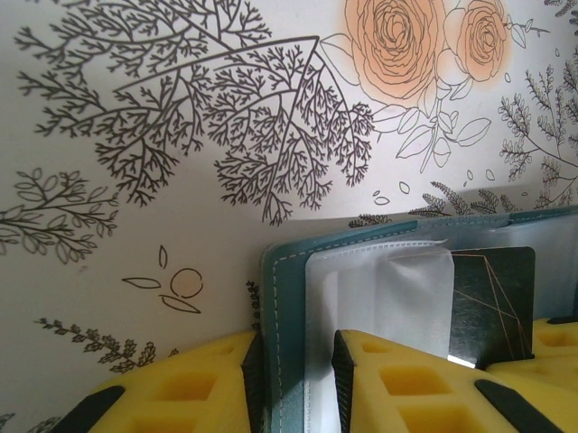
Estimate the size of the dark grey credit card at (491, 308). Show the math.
Real size: about 4.1 cm
Endpoints: (491, 365), (493, 248)
Apparent size = sqrt((493 - 491)^2 + (365 - 248)^2) = 117 px
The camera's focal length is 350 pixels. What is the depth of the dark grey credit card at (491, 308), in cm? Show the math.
Distance = focal length * real size / apparent size = 350 * 4.1 / 117 = 12.3 cm
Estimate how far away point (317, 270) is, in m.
0.09
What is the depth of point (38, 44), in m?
0.06
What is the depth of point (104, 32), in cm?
6.5
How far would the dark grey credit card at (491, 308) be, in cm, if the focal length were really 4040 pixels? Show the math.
Distance = focal length * real size / apparent size = 4040 * 4.1 / 117 = 141.6 cm
